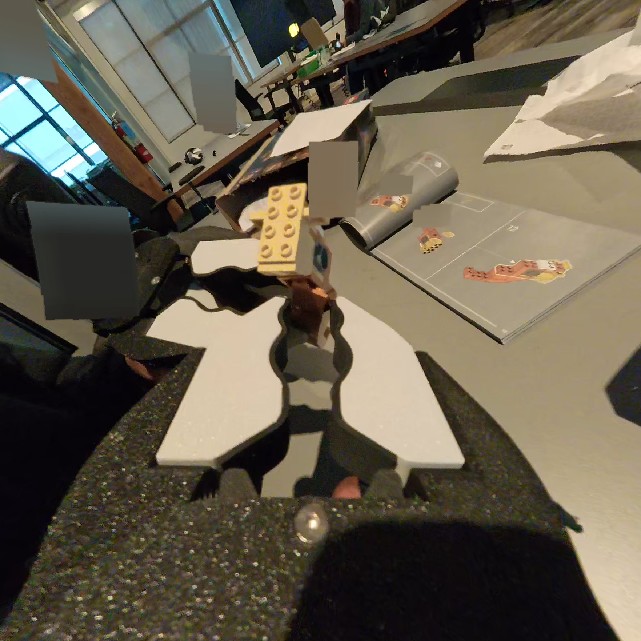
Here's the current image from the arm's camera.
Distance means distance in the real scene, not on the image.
Question: Now find how far pixel <132, 456> is from pixel <635, 49>.
Answer: Going straight from pixel <635, 49> to pixel <132, 456> covers 0.490m.

Question: distance pixel <248, 147> and pixel <468, 55>
Answer: The segment joining pixel <248, 147> and pixel <468, 55> has a length of 1.760m.

Question: From where this photo was taken, how far away is pixel <575, 225>?
Answer: In this image, the depth of pixel <575, 225> is roughly 0.248m.

Question: Estimate depth: pixel <377, 361>.
Answer: The camera sees pixel <377, 361> at a depth of 0.091m.

Question: How far away does pixel <248, 147> sit from the point where this was shot?
Answer: From where the picture was taken, pixel <248, 147> is about 1.731m away.

Question: Distance between pixel <575, 225> and pixel <377, 361> please
Answer: The actual distance between pixel <575, 225> and pixel <377, 361> is close to 0.264m.

Question: Is pixel <635, 49> more in the foreground than pixel <468, 55>? (Y/N)
Answer: Y.

